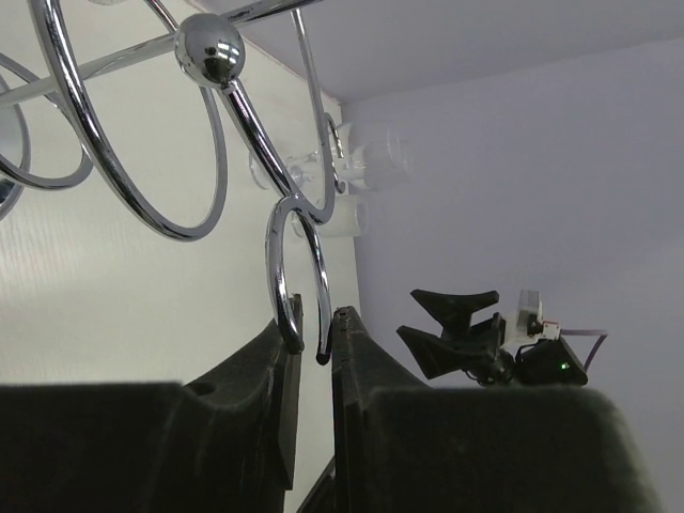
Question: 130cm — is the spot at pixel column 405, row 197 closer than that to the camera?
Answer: Yes.

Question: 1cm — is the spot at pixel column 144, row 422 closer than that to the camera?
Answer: No.

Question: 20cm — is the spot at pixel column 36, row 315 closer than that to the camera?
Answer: No.

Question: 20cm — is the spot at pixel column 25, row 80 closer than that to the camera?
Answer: No.

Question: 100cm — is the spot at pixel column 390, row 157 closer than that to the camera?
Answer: Yes.

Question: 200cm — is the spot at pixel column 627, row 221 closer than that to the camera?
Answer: Yes.

